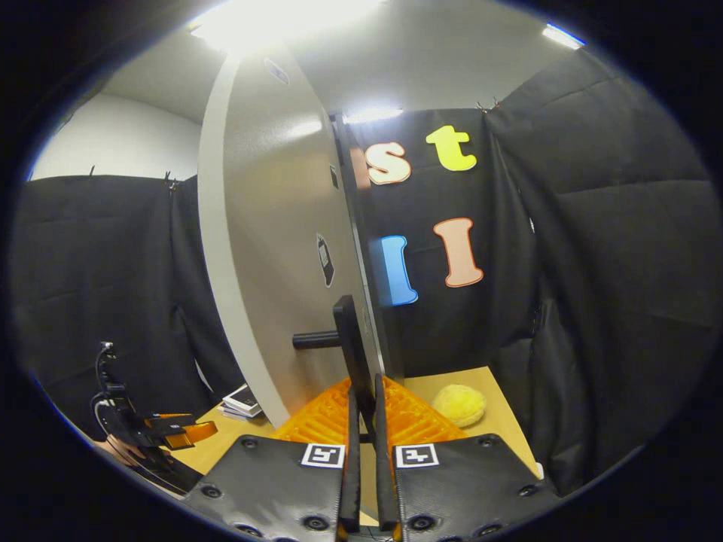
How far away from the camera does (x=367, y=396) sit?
11.4 centimetres

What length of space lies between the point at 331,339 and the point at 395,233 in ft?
2.763

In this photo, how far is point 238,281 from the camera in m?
0.088

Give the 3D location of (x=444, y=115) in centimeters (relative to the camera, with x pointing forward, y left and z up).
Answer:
(87.4, -39.4, 85.5)

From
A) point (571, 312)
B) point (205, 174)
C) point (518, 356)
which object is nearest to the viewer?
point (205, 174)

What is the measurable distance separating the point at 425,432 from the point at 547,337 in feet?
3.205

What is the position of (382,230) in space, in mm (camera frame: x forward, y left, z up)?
(924, -84, 179)

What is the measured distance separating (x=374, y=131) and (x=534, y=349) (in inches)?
50.12

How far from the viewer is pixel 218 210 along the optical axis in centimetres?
8.4

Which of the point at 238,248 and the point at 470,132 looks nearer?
the point at 238,248

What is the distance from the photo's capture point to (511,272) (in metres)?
0.854

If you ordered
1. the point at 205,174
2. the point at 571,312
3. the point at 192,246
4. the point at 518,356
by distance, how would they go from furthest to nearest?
the point at 192,246
the point at 518,356
the point at 571,312
the point at 205,174

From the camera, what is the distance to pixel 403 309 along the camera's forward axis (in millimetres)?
939

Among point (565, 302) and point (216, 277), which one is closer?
point (216, 277)

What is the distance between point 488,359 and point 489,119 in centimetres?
130.2

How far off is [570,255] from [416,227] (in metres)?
0.605

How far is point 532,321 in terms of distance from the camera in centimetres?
79.7

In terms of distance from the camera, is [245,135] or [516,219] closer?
[245,135]

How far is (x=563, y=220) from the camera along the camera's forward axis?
22.67 inches

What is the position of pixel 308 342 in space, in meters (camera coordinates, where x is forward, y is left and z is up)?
(0.123, 0.029, -0.044)

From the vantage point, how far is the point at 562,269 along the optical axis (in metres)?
0.620

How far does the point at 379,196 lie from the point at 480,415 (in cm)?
94.1

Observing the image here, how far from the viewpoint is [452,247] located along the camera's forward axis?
3.001 ft
